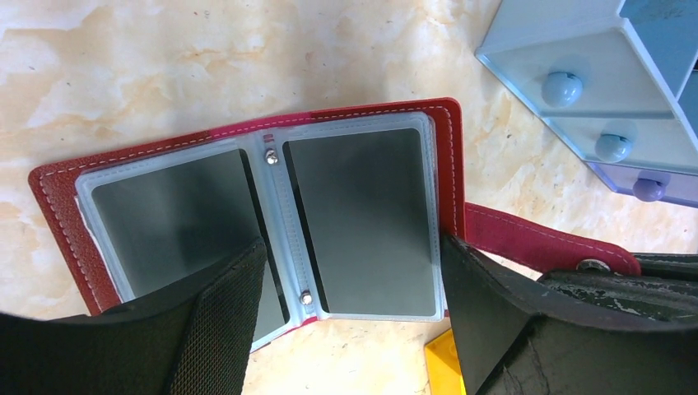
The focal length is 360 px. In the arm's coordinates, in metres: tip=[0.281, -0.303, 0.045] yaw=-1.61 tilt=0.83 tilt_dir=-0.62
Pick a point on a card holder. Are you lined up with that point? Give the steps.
Card holder: at (323, 187)
Where the gripper would land if it went straight down: (354, 243)
Error right in the picture ≈ -0.011 m
Error up in the picture ≈ 0.024 m
Picture right, in the arm's axes = (cos(yaw), sin(yaw)) = (cos(-1.61), sin(-1.61)) = (-0.039, -0.999)
Picture up, in the arm's axes = (-sin(yaw), cos(yaw)) = (0.999, -0.039)
Move = error right × picture right + error up × picture up = -0.011 × (-0.039, -0.999) + 0.024 × (0.999, -0.039) = (0.024, 0.010) m
New position = tip + move = (0.281, -0.303) + (0.024, 0.010) = (0.305, -0.293) m
Distance to move = √(0.024² + 0.010²) = 0.026 m
Lined up (within 0.02 m)? 0.026 ≥ 0.02, so no
